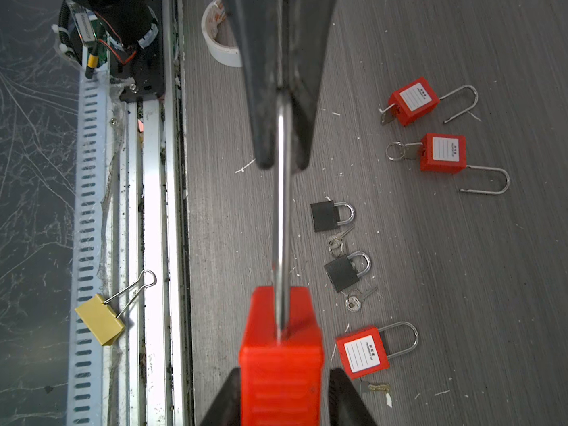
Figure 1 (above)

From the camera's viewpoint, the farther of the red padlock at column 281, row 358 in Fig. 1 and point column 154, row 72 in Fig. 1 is point column 154, row 72 in Fig. 1.
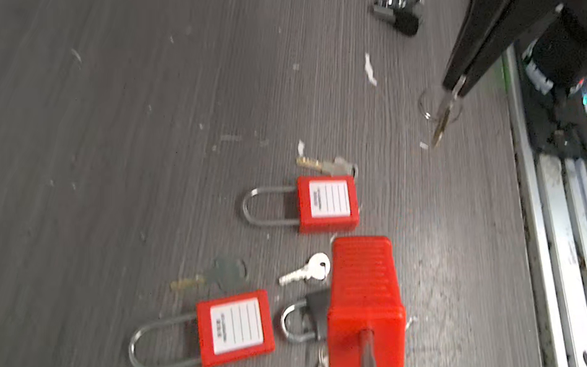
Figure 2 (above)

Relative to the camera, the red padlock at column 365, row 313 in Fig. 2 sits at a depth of 4.0 inches.
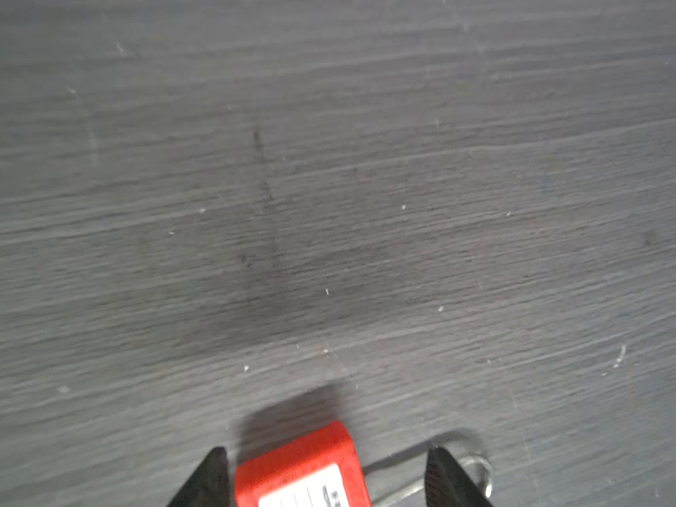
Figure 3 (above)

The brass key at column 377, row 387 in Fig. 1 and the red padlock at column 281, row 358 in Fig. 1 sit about 11.0 inches from each other.
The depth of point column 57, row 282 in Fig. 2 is 11.9 inches.
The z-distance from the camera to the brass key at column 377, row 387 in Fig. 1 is 11.1 inches.
